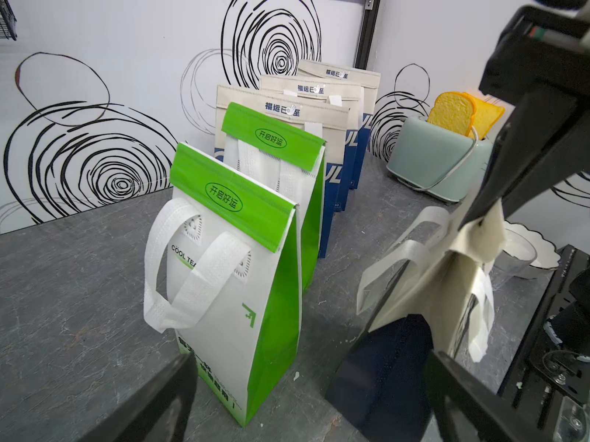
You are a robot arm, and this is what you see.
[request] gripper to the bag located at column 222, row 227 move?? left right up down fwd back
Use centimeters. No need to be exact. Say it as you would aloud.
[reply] left: seven centimetres, up: zero centimetres, forward: ten centimetres
